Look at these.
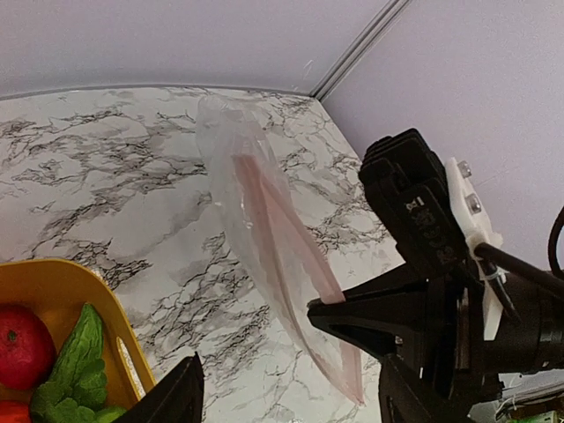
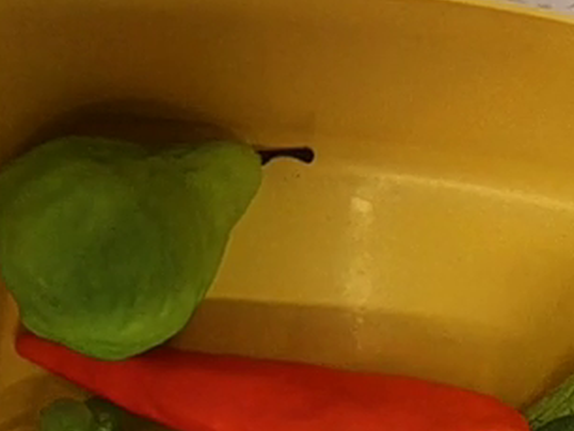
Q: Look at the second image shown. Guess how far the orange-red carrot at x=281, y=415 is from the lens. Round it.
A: roughly 19 cm
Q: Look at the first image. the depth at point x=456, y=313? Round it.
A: roughly 12 cm
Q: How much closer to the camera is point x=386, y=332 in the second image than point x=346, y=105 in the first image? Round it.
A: 54 cm
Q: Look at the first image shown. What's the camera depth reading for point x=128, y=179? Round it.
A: roughly 36 cm
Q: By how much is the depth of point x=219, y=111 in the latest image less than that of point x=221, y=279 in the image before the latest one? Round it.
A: 17 cm
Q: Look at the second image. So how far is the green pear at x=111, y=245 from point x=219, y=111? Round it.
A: roughly 6 cm
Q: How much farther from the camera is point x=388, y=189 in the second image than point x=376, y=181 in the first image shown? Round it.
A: 13 cm
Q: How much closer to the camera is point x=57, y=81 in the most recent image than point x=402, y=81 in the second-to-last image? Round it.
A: 48 cm
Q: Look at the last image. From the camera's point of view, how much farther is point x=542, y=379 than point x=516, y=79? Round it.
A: roughly 8 cm
